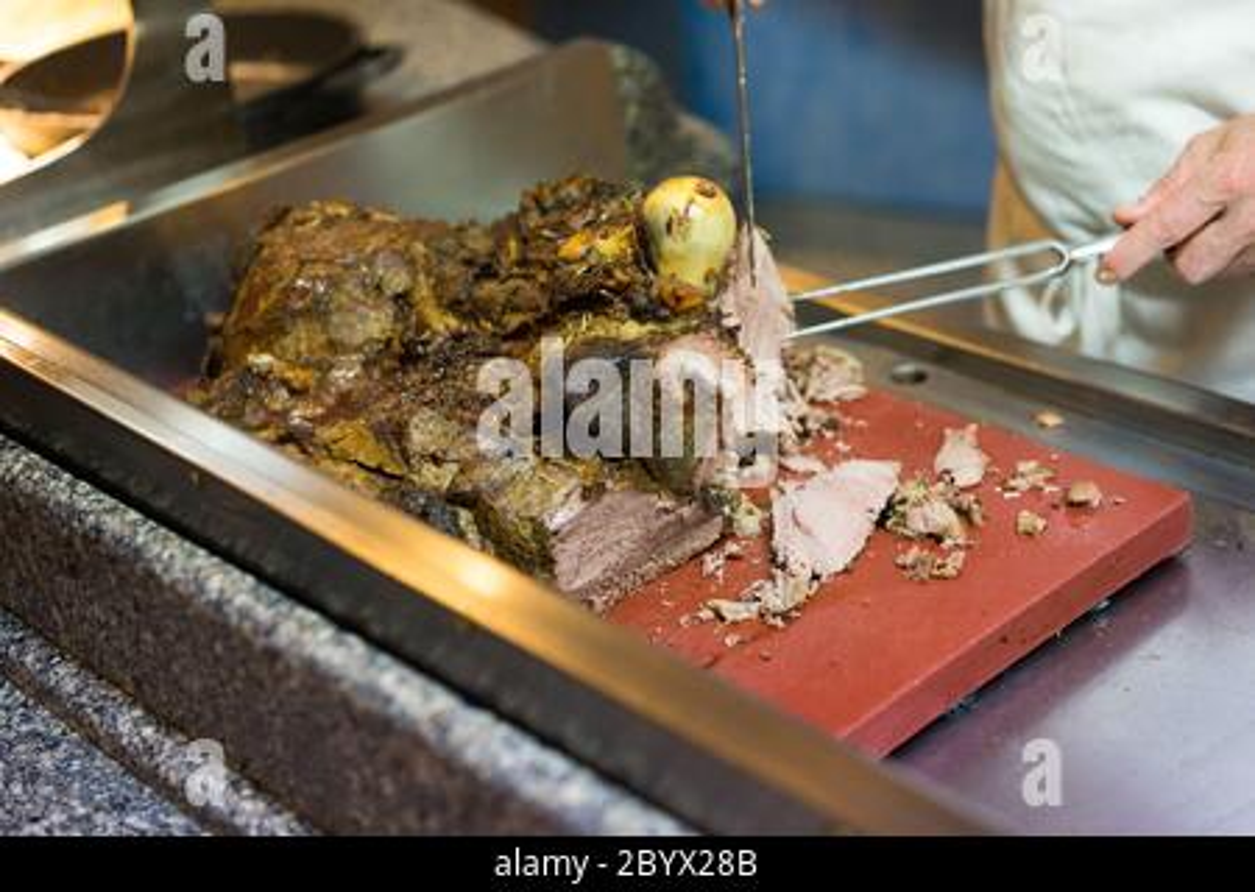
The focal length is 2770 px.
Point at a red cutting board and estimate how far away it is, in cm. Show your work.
Position in the image: (907, 623)
Edges: (695, 662), (1186, 500)
Size in pixels = √((1186 - 695)² + (662 - 500)²) = 517 px
Physical size ≈ 27.9 cm
Distance = focal length · physical size / size in pixels = 2770 · 27.9 / 517 = 149.5 cm
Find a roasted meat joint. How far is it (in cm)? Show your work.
Position in the image: (531, 372)
Edges: (218, 333), (849, 394)
Size in pixels = √((849 - 218)² + (394 - 333)²) = 634 px
Physical size ≈ 36.2 cm
Distance = focal length · physical size / size in pixels = 2770 · 36.2 / 634 = 158.2 cm
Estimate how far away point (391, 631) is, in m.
1.36
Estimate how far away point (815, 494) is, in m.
1.58
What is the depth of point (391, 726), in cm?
133.2
